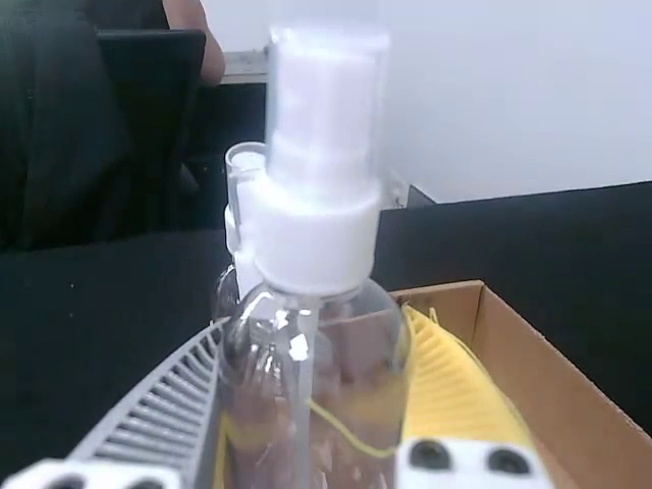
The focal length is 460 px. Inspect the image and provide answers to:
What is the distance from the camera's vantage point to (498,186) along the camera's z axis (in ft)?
3.663

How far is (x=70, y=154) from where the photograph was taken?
20.77 inches

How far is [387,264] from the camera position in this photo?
0.392 meters

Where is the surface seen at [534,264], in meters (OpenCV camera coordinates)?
(0.188, 0.022, 0.398)

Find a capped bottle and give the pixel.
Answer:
(306, 345)

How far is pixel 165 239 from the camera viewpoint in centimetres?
41.6

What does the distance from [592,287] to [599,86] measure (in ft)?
2.084

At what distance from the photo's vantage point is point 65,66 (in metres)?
0.509

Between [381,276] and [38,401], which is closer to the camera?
[38,401]

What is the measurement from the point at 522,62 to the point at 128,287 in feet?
3.192

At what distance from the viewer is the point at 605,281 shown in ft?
1.243

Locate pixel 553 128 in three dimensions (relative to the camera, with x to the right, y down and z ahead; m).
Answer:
(0.488, -0.223, 0.948)

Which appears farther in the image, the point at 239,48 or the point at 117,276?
the point at 239,48

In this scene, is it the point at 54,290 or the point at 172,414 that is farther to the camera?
the point at 54,290

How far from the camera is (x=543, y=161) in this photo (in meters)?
0.979

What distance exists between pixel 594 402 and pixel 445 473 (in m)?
0.157

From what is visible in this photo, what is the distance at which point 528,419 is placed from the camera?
23.1 centimetres
